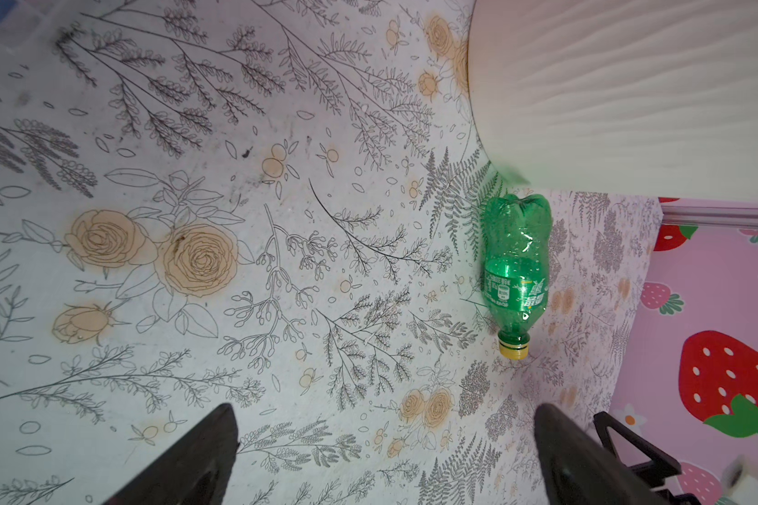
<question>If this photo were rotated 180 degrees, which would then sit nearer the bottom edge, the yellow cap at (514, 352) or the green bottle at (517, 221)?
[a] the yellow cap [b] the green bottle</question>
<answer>[b]</answer>
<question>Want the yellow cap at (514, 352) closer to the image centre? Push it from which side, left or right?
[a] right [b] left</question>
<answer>[a]</answer>
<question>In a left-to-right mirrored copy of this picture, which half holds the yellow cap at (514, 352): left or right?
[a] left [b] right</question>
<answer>[a]</answer>
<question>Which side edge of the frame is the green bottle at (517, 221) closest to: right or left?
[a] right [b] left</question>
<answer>[a]</answer>
